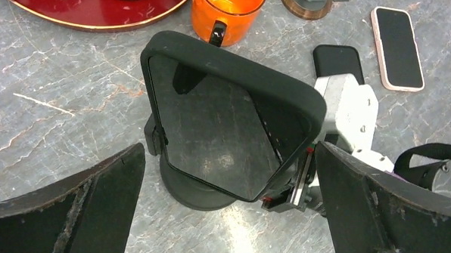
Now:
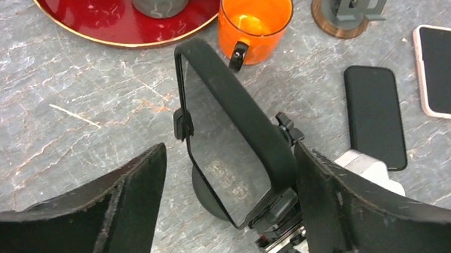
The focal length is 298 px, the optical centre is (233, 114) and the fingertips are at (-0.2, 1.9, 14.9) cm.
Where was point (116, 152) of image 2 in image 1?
[93, 139]
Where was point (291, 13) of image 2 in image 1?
out of view
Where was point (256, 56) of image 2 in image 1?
[231, 37]
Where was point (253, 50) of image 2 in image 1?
[229, 31]
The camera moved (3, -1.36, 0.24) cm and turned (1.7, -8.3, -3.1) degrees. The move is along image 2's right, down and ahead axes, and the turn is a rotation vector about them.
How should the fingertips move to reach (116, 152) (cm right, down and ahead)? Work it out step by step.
In image 1: (93, 139)
Lens distortion: small
Corrected for the turn = (93, 139) rotated by (-1.7, 8.3, 3.1) degrees = (141, 140)
Shift in x = 141 - 116 = 25 px
Pixels from centre = 141 - 233 = -92 px
Depth = (focal length · move right - pixels from centre · move ahead) / shift = (298 · 3 - (-92) · 0.24) / 25 = (894 - (-22.08)) / 25 = 916.08 / 25 = 36.6 cm
Right of the camera = (x - centre x) · depth / focal length = (116 - 233) · 36.6 / 298 = -14.4 cm
Down from the camera = (y - centre y) · depth / focal length = (152 - 114) · 36.6 / 298 = 4.7 cm
From the fingertips = (right, down, depth) - fingertips = (-14.4, 4.7, 36.6) - (-0.2, 1.9, 14.9) = (-14.2, 2.8, 21.7) cm
Between the fingers? no
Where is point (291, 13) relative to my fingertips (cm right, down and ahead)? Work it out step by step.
In image 1: out of view, so can't triangulate
Depth by eye ≈ 34.9 cm
Right of the camera ≈ 6.8 cm
Down from the camera ≈ -12.0 cm
From the fingertips = (right, down, depth) - fingertips = (6.8, -12.0, 34.9) - (-0.2, 1.9, 14.9) = (7.0, -13.9, 20.0) cm
Between the fingers? no
